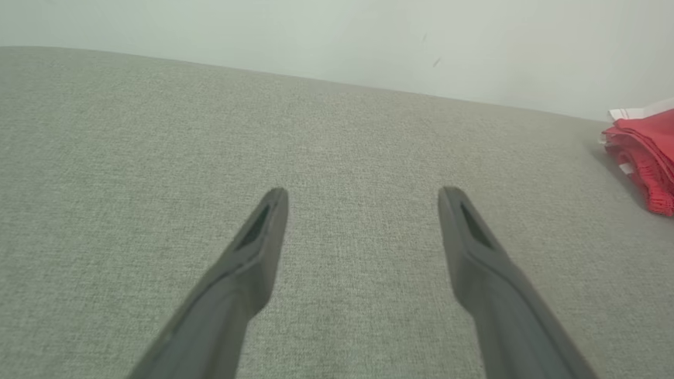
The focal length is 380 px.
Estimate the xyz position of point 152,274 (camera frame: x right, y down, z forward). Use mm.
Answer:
(-97, 45, 199)

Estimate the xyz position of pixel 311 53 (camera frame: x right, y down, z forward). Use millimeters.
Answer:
(-40, -217, 595)

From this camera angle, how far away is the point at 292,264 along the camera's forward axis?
0.710ft

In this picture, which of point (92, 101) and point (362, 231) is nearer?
point (362, 231)

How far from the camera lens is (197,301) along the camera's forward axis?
73 millimetres

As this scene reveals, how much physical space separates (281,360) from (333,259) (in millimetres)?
65

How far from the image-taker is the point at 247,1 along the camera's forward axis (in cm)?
54.1

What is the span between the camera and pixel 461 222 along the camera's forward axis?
3.48 inches

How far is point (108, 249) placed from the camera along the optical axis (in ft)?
0.675

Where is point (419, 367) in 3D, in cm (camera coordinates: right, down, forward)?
(4.2, 9.1, 18.6)

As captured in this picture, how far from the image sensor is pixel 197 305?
0.072 meters

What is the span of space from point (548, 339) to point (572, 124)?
1.717 ft

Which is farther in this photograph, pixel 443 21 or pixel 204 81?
pixel 443 21

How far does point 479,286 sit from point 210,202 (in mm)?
199

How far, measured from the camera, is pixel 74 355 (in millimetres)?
166

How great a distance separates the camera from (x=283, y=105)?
1.196ft

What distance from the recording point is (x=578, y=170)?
363mm

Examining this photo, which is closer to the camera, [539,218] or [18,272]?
[18,272]

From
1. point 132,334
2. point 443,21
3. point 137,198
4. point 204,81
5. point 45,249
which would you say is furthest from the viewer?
point 443,21

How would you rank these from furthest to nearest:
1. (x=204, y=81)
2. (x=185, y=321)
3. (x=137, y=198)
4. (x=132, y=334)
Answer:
(x=204, y=81)
(x=137, y=198)
(x=132, y=334)
(x=185, y=321)

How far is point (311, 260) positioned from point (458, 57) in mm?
526

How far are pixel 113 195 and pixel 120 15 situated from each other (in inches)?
16.88

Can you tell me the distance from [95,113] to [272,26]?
0.336 metres
